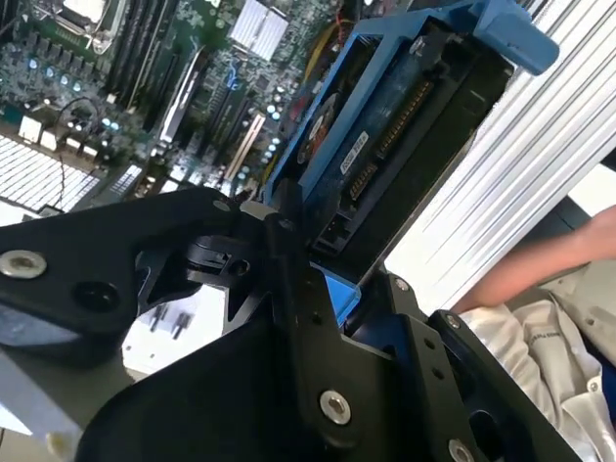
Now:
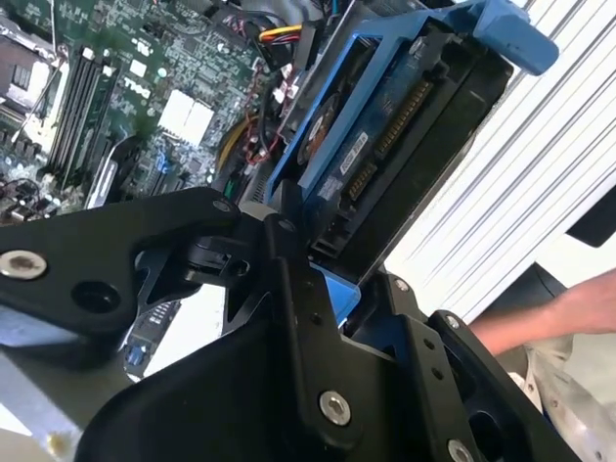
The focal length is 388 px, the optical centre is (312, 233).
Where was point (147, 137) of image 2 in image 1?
[213, 52]
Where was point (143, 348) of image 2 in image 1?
hidden
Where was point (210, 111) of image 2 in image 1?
[284, 21]
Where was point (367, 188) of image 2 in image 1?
moved
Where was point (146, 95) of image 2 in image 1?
[215, 4]
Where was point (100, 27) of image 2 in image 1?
out of view
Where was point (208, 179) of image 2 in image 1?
[275, 98]
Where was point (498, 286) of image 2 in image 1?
[544, 208]
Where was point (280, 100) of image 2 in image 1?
[368, 1]
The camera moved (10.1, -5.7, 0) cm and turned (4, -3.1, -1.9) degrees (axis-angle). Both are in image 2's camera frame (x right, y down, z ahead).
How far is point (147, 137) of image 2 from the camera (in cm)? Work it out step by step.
Match in image 1: (213, 52)
Lens distortion: small
With the camera's turn undone = (213, 52) rotated by (-4, 3.1, 1.9) degrees = (243, 83)
Shift in x = 243 - 147 = 96 px
Pixels from centre = 243 - 312 = -69 px
Depth = (focal length * move right - pixels from centre * move ahead) / shift = (388 * 10.1 - (-69) * 0) / 96 = (3918.8 - 0) / 96 = 3918.8 / 96 = 40.8 cm
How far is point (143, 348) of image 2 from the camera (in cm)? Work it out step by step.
Match in image 1: hidden, so can't triangulate
Depth: about 39.4 cm
